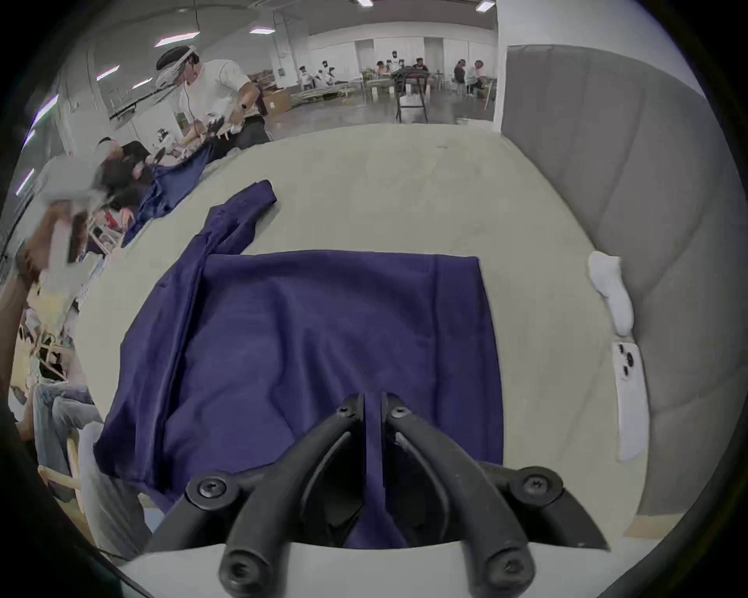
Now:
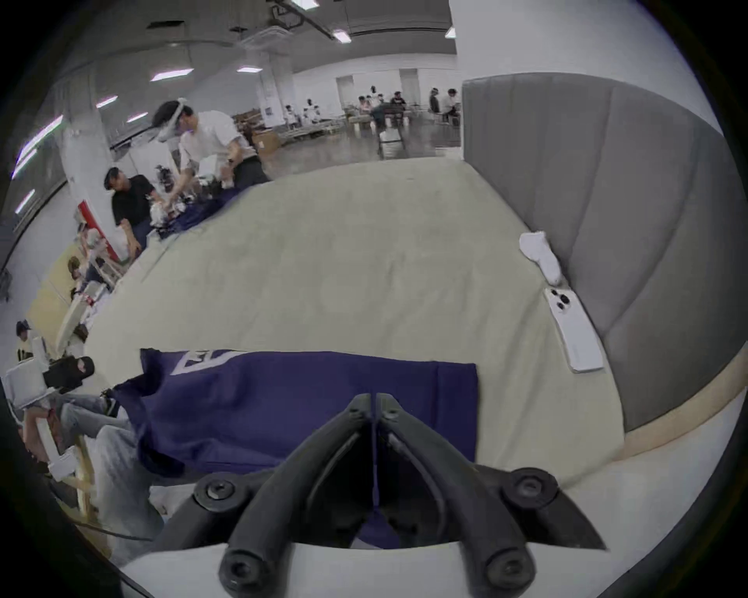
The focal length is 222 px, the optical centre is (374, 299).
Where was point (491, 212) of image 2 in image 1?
[546, 208]
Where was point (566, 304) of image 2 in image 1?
[630, 367]
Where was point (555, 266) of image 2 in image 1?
[627, 311]
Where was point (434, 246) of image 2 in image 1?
[480, 253]
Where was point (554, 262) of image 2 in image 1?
[626, 305]
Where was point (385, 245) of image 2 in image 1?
[406, 243]
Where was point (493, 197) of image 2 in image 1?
[545, 187]
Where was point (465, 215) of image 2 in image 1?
[517, 208]
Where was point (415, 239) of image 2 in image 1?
[452, 238]
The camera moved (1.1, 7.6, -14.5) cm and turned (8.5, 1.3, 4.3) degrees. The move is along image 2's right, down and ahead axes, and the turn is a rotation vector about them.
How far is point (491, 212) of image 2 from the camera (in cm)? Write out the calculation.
In image 1: (546, 208)
Lens distortion: too large to triangulate
Estimated depth ≈ 49.8 cm
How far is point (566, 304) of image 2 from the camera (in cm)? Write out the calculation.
In image 1: (630, 367)
Lens distortion: too large to triangulate
Estimated depth ≈ 28.8 cm
